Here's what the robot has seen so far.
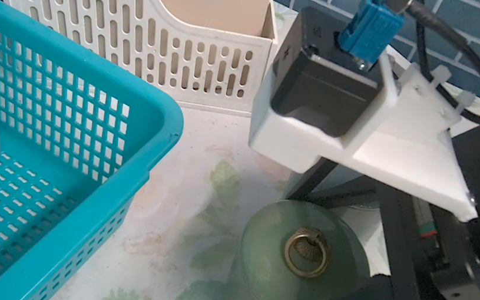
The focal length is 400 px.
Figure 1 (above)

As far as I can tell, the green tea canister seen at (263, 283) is 8.5 inches from the camera.
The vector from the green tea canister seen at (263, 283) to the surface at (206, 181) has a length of 6.5 inches.
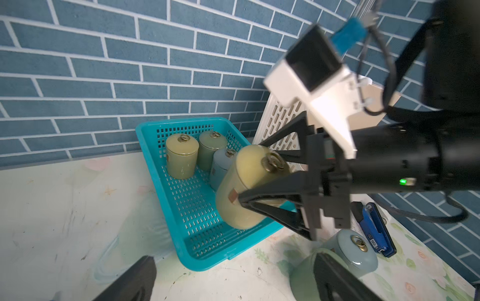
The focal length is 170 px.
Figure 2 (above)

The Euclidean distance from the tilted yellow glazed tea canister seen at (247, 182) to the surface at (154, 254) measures 10.4 inches.
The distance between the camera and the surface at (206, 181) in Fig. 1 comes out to 14.6 inches.
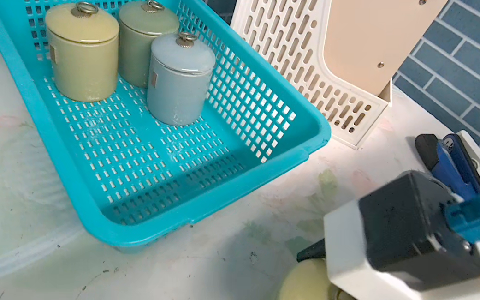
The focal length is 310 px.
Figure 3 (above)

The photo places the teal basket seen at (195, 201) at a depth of 9.1 inches.
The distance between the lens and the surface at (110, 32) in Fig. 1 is 14.9 inches.
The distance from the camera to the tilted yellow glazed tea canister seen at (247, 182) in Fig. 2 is 6.7 inches.
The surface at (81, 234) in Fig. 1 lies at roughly 7.6 inches from the camera.
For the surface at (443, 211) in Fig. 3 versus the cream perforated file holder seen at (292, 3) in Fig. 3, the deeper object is the cream perforated file holder seen at (292, 3) in Fig. 3.
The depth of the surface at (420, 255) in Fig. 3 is 4.3 inches.
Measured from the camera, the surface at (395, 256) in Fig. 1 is 6.4 inches away.
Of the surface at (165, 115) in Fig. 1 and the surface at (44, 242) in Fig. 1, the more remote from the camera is the surface at (165, 115) in Fig. 1.
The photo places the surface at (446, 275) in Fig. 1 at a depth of 5.8 inches.
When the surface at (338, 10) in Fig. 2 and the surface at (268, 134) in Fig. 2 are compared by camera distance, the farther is the surface at (338, 10) in Fig. 2.
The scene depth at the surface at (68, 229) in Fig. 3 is 11.6 inches.
